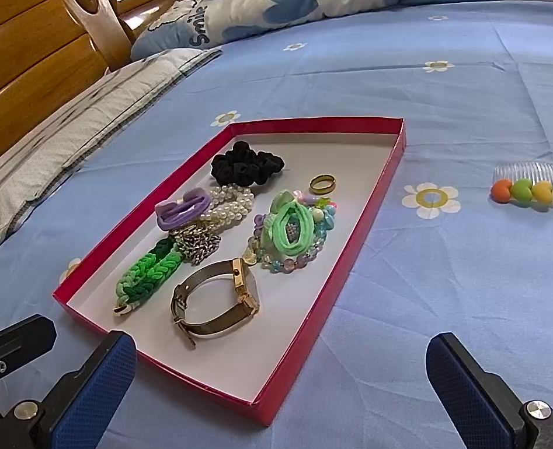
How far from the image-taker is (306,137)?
381mm

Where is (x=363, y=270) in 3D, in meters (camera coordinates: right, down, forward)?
(0.056, 0.029, 0.225)

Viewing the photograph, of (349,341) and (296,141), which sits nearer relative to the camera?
(349,341)

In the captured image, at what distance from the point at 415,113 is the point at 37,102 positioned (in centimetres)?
97.5

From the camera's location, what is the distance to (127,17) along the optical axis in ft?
3.430

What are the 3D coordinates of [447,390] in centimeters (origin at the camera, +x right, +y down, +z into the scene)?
(5.1, 4.9, 9.1)

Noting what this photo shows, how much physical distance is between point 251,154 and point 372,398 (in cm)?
26.7

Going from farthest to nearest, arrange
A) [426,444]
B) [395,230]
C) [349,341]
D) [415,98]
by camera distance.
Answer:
[415,98] → [395,230] → [349,341] → [426,444]

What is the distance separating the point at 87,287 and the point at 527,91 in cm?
51.6

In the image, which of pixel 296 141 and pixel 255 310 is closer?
pixel 255 310

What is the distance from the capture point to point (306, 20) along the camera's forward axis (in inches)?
33.11

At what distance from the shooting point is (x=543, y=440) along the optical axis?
49mm

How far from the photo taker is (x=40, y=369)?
0.230m

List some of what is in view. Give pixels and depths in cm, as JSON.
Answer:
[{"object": "red-rimmed tray", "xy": [364, 217], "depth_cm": 23.5}, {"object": "gold watch", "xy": [219, 298], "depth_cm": 24.1}]

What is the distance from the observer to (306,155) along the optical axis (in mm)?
356

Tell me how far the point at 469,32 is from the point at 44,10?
113.5cm

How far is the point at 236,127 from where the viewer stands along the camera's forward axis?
1.384 feet

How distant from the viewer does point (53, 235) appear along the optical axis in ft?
1.320
